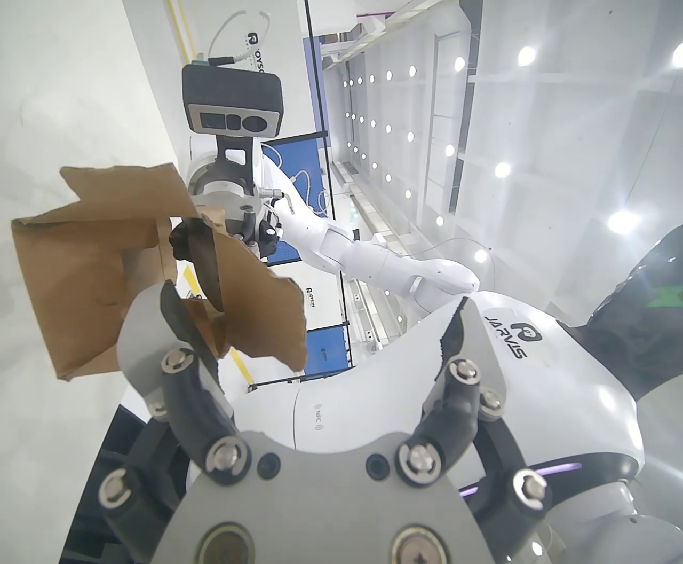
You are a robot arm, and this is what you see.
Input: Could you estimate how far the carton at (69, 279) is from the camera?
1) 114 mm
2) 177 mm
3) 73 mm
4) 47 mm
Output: 1)
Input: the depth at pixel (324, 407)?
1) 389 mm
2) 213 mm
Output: 1)
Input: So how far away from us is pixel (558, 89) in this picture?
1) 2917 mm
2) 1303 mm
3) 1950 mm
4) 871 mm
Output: 1)
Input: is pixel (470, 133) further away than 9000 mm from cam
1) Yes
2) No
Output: 2)
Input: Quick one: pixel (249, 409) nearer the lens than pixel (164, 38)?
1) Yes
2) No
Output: 1)
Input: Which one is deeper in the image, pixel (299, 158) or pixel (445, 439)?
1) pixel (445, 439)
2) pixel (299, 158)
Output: 2)
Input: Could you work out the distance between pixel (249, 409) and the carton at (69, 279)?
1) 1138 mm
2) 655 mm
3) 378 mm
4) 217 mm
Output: 3)
